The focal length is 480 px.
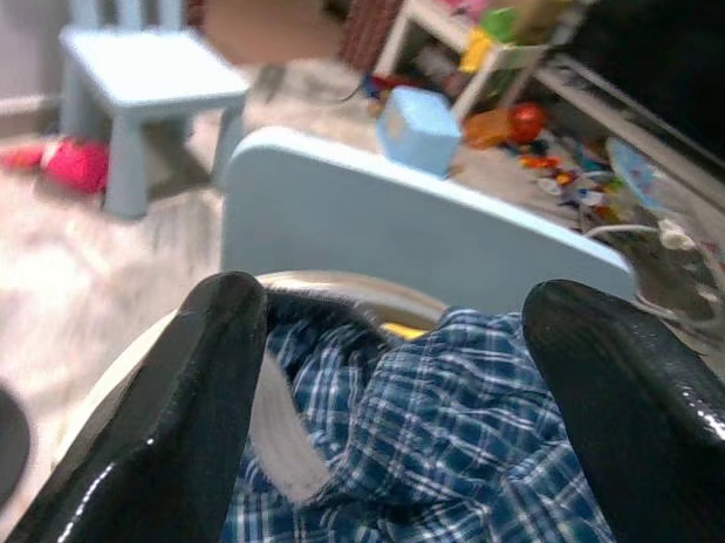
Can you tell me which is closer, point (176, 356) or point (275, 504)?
point (176, 356)

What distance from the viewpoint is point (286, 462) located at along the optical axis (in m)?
0.211

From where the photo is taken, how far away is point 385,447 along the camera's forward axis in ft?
0.669

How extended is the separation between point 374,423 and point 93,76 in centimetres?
92.7

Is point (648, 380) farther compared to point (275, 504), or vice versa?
point (275, 504)

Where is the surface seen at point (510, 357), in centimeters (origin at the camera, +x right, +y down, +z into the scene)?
(7.9, 4.6, 25.7)

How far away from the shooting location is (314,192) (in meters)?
0.362

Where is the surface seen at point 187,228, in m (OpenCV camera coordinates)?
(-0.380, -0.093, 1.050)

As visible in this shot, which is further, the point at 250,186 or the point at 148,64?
the point at 148,64

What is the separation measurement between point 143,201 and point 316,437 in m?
0.925

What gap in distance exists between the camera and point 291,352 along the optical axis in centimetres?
27.2

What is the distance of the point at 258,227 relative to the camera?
14.91 inches

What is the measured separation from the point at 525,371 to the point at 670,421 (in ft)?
0.660

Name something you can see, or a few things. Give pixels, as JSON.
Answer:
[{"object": "grey collar-like band", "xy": [279, 437]}]

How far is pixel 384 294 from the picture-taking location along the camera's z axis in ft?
1.238

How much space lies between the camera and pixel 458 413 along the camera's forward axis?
227mm

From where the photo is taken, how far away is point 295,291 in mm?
286

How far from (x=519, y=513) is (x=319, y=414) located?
101 millimetres
